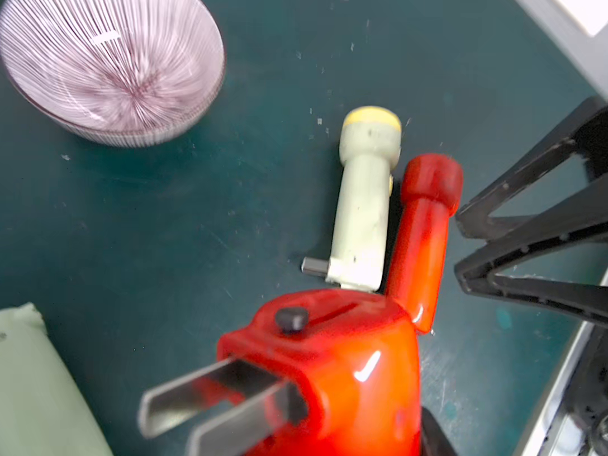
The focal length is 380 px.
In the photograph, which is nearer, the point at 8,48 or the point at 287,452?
the point at 287,452

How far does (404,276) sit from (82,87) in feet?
0.77

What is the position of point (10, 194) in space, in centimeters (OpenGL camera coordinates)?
(-16.9, 1.8, -23.0)

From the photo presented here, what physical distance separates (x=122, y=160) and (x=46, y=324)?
0.331 feet

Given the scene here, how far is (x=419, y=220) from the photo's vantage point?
0.26 m

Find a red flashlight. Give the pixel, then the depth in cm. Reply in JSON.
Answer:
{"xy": [332, 402], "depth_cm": 6.1}

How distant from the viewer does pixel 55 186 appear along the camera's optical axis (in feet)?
0.78

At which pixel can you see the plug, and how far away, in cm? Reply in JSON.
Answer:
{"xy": [238, 430], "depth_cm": 5.6}

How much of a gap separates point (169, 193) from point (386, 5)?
0.28 meters

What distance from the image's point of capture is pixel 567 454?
0.27m

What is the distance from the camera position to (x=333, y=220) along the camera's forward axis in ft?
0.92

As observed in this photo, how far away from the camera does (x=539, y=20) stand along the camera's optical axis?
0.44 metres

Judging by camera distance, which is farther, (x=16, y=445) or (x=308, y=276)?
(x=308, y=276)

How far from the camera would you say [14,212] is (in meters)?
0.23

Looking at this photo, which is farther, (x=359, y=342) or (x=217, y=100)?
(x=217, y=100)

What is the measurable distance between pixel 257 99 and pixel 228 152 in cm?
5.1

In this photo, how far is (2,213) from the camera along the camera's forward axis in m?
0.23

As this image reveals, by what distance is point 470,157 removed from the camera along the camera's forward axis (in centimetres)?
33.8

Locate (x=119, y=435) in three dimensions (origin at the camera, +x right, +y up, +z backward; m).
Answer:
(-0.096, -0.102, -0.208)
